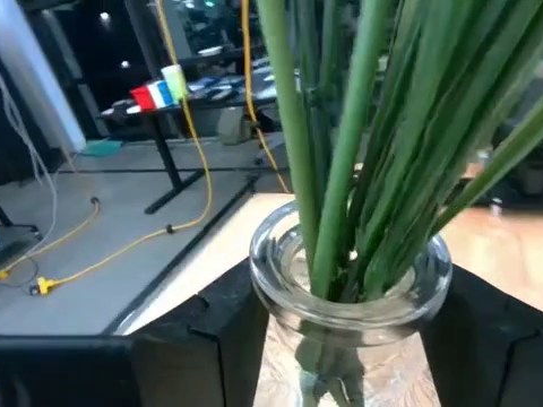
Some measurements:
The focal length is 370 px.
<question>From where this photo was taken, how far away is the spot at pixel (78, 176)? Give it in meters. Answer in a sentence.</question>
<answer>The spot at pixel (78, 176) is at a depth of 3.894 meters.</answer>
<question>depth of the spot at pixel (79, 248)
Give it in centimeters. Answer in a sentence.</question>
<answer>In camera coordinates, the spot at pixel (79, 248) has a depth of 254.9 centimeters.</answer>
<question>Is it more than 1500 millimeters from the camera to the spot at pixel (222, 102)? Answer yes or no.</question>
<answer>yes</answer>
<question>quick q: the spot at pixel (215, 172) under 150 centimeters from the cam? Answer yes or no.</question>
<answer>no</answer>
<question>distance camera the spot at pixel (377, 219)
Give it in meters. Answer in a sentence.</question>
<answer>Measured from the camera, the spot at pixel (377, 219) is 0.068 meters away.</answer>
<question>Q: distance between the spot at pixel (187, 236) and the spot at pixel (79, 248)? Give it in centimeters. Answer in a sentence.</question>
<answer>The real-world distance between the spot at pixel (187, 236) and the spot at pixel (79, 248) is approximately 78.2 centimeters.</answer>
